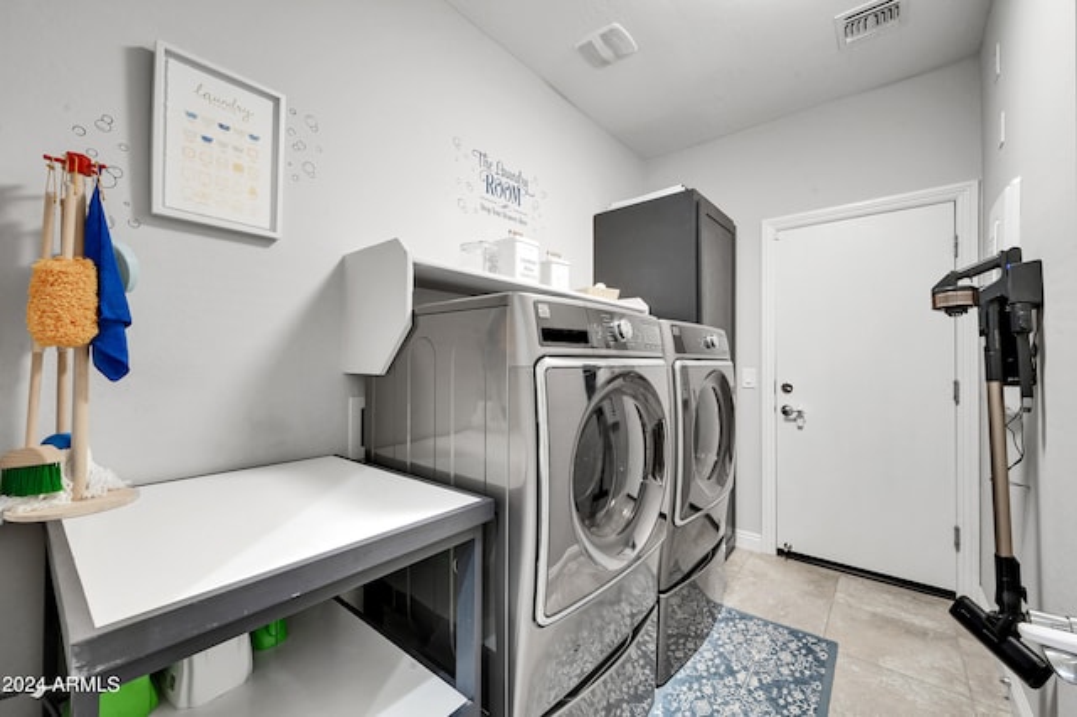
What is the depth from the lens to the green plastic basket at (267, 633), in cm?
116.5
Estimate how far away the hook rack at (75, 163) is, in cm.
93.8
